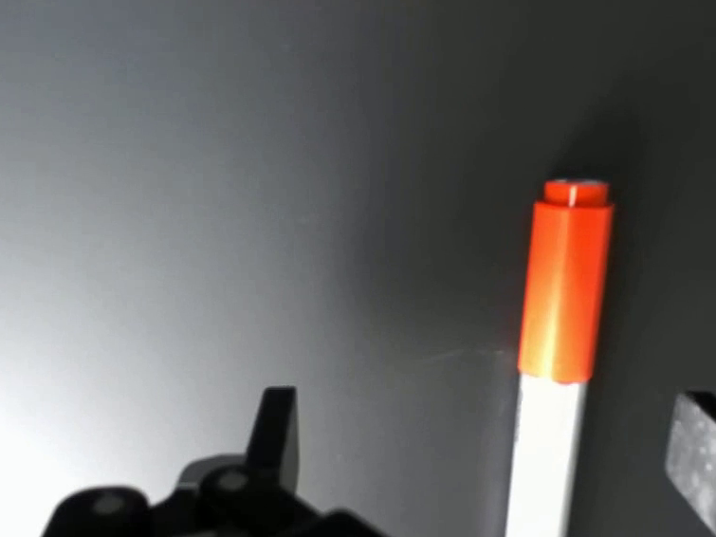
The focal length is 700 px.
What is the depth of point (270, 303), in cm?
18.4
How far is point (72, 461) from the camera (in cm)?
19.5
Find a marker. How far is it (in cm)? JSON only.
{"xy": [571, 217], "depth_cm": 16.4}
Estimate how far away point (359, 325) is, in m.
0.19
